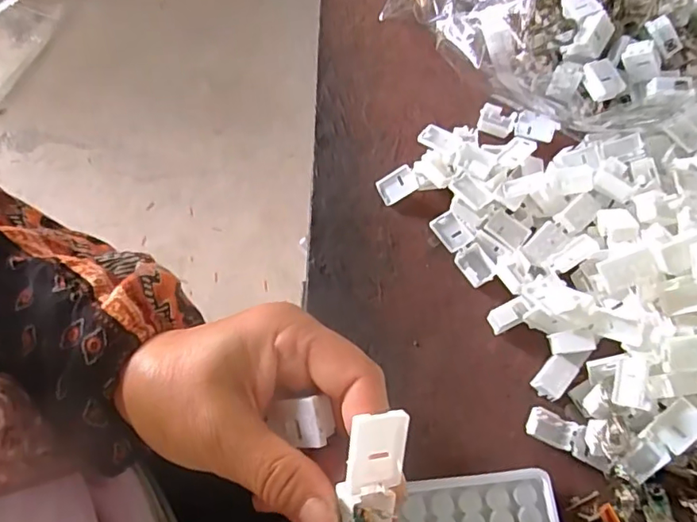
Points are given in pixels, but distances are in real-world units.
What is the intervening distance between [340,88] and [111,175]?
3.122ft

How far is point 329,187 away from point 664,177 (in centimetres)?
23.0

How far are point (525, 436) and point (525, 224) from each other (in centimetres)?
13.9

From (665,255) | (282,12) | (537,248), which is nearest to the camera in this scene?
(665,255)

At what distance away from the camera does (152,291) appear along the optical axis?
24.4cm

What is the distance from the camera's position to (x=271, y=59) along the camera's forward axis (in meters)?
1.308

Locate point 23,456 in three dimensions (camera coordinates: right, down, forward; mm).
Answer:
(-141, 85, 228)

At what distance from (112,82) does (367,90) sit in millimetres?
1132

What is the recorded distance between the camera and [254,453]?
186 millimetres

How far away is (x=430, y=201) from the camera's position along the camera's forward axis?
373mm

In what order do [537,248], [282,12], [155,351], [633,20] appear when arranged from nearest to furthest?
[155,351] < [537,248] < [633,20] < [282,12]

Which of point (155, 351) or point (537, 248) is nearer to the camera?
point (155, 351)

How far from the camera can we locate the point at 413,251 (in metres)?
0.368

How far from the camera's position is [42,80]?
131.2 centimetres

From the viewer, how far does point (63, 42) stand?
1374mm

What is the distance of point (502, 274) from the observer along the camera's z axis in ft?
1.143

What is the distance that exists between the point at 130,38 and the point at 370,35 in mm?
1161

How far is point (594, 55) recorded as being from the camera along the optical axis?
1.230 feet

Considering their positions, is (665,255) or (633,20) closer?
(665,255)

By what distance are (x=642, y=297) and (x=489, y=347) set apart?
3.77 inches

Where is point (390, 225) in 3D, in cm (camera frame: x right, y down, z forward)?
(3.0, -2.5, 37.5)

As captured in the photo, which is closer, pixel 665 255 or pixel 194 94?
pixel 665 255

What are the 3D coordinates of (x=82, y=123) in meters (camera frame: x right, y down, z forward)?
(-0.637, -0.331, 1.260)
